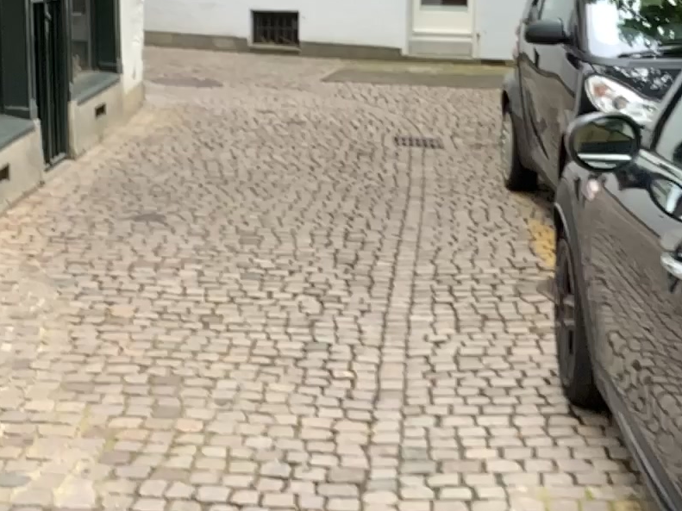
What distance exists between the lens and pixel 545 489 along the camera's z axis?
3950 millimetres

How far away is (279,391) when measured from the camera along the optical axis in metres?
4.76

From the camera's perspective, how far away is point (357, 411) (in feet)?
15.1

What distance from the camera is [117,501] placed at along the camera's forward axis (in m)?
3.78

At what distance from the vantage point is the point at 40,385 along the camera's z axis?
473 cm

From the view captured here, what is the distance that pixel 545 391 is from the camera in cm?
484
